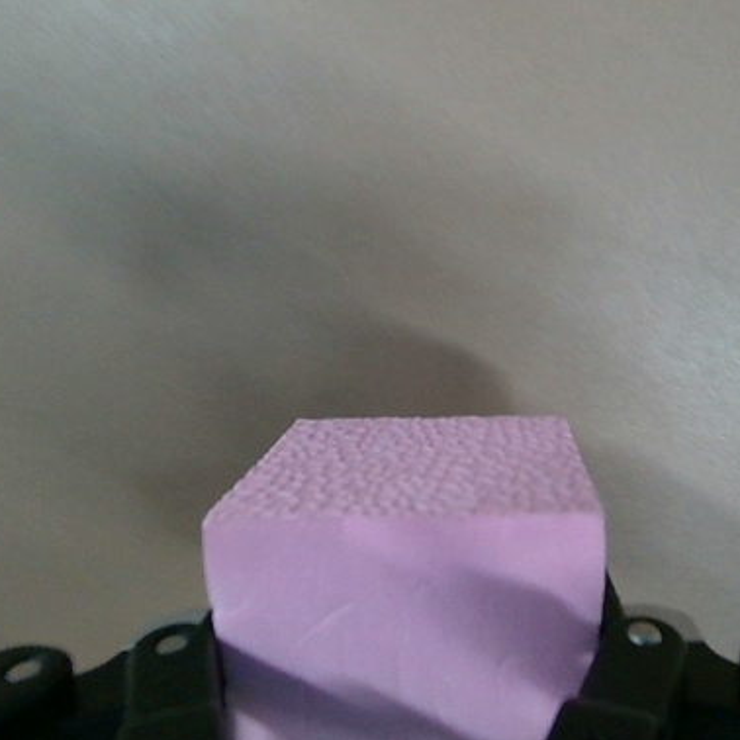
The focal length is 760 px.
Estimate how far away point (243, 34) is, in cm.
20.8
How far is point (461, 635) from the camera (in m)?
0.111
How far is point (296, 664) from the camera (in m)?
0.111
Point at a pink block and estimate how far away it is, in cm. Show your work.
Pixel: (406, 568)
Edges: (208, 583), (601, 583)
Apparent size = 601 - 208 = 393 px
True size ≈ 5.8 cm
Depth = focal length * true size / apparent size = 760 * 5.8 / 393 = 11.2 cm
